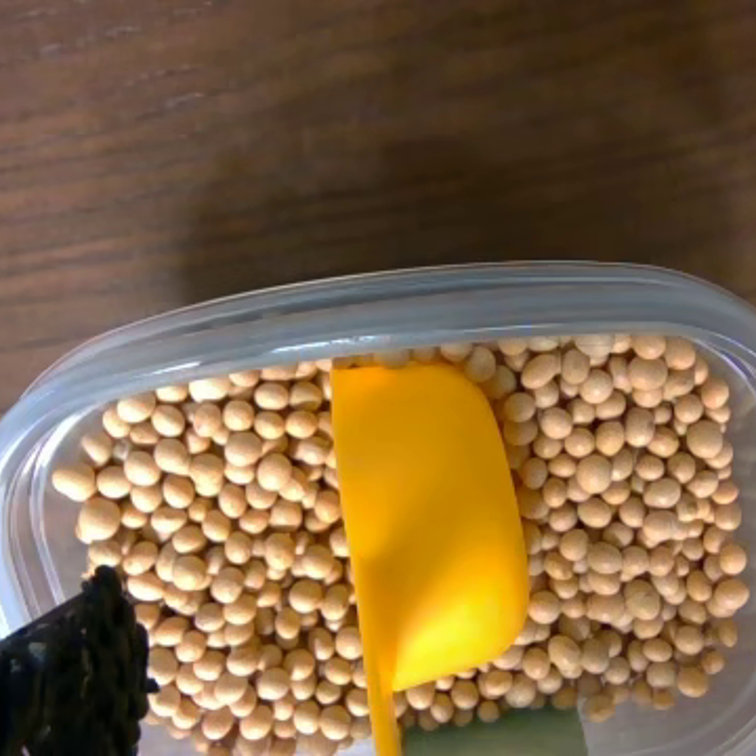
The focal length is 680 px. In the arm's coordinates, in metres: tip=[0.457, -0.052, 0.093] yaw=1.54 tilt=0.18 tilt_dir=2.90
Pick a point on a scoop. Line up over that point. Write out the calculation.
Scoop: pixel (425, 473)
Spot straight below the gripper: (450, 507)
Offset right in the picture ≈ -0.005 m
Offset up in the picture ≈ 0.007 m
Picture right, in the arm's axes = (cos(yaw), sin(yaw)) = (cos(1.54), sin(1.54)) = (0.031, 1.000)
Picture up, in the arm's axes = (-sin(yaw), cos(yaw)) = (-1.000, 0.031)
Move = offset right · picture right + offset up · picture up = -0.005 · (0.031, 1.000) + 0.007 · (-1.000, 0.031) = (-0.007, -0.005) m
Target = tip + move = (0.457, -0.052) + (-0.007, -0.005) = (0.450, -0.057) m
Length of the move = √((-0.007)² + (-0.005)²) = 0.009 m
Lined up before the move (within 0.02 m)? 0.009 < 0.02, so yes
